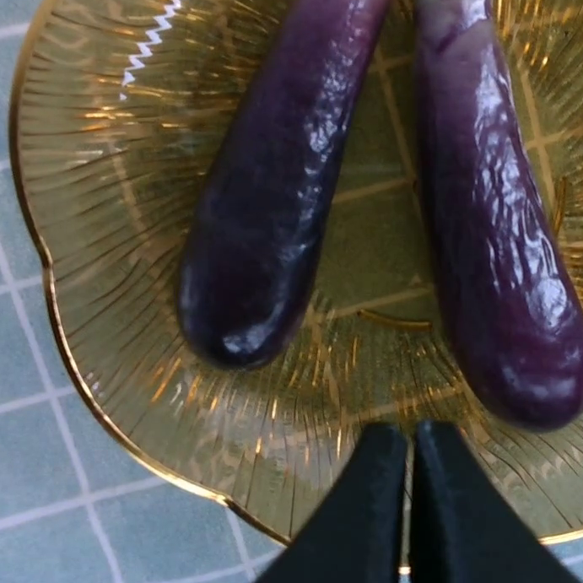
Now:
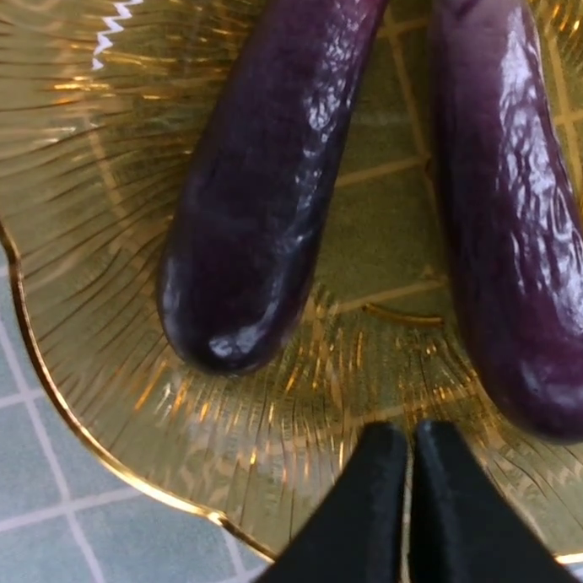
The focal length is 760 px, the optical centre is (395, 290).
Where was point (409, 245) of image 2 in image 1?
[399, 255]
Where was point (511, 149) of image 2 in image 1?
[486, 166]
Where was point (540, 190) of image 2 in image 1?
[512, 201]
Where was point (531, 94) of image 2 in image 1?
[503, 118]
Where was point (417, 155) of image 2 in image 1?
[405, 175]
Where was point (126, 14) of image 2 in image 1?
[148, 53]
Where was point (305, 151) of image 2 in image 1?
[307, 169]
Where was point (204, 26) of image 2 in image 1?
[216, 63]
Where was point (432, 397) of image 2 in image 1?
[422, 396]
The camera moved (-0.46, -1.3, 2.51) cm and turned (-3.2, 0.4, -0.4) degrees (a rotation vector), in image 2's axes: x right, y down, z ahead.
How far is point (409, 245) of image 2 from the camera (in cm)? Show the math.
Same point in image 1: (399, 255)
Lens distortion: small
Corrected for the turn = (399, 255) rotated by (3.2, -0.4, 0.4) degrees = (394, 212)
Shift in y = 212 - 245 = -33 px
Pixels from centre = 212 - 290 = -78 px
Depth = (focal length * move down - pixels from centre * move ahead) / shift = (760 * (-1.3) - (-78) * 2.51) / (-33) = (-988 - (-195.78)) / (-33) = -792.22 / (-33) = 24.0 cm
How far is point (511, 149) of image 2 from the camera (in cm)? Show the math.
Same point in image 1: (486, 166)
Lens distortion: small
Corrected for the turn = (486, 166) rotated by (3.2, -0.4, 0.4) degrees = (483, 123)
Shift in x = 483 - 511 = -28 px
Pixels from centre = 483 - 395 = 88 px
Depth = (focal length * move right - pixels from centre * move ahead) / shift = (760 * (-0.46) - 88 * 2.51) / (-28) = (-349.6 - 220.88) / (-28) = -570.48 / (-28) = 20.4 cm
